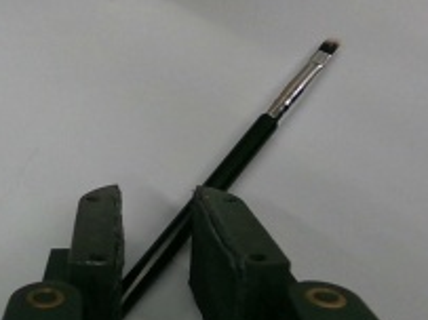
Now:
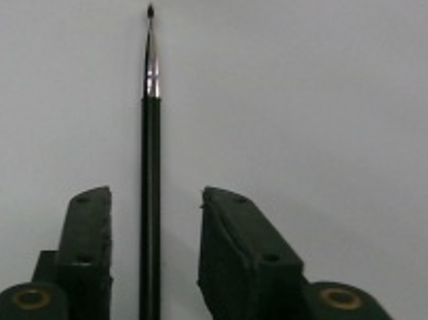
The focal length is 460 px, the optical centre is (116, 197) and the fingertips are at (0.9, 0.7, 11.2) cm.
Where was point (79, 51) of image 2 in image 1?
[122, 80]
